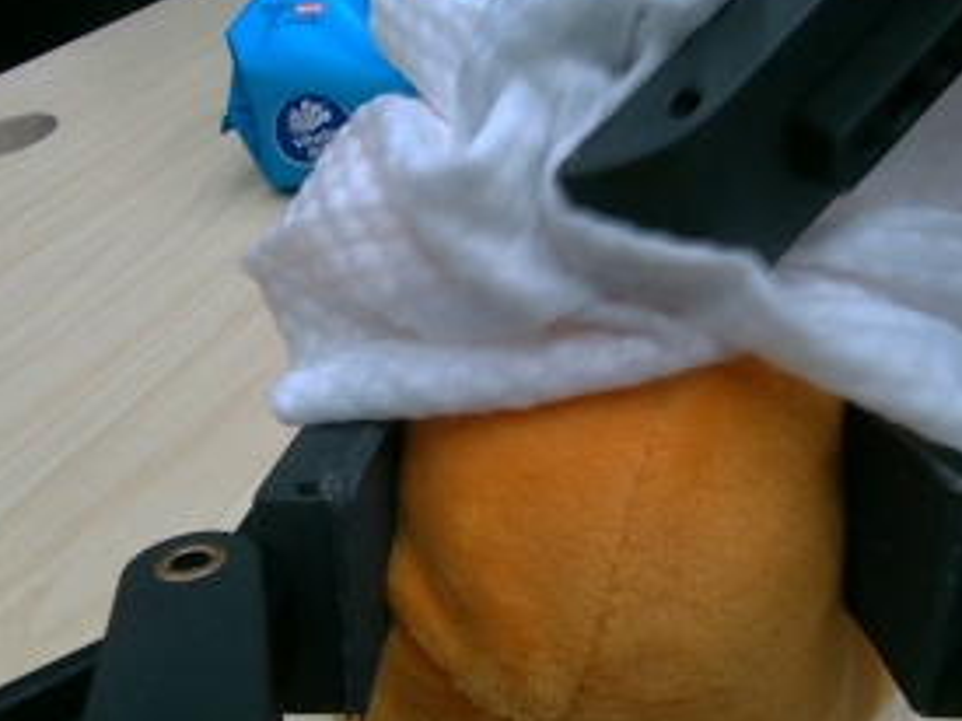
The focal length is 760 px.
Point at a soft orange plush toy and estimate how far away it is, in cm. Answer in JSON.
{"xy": [620, 579], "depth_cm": 7.2}
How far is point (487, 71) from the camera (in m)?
0.072
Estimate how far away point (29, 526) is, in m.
0.210
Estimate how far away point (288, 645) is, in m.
0.072
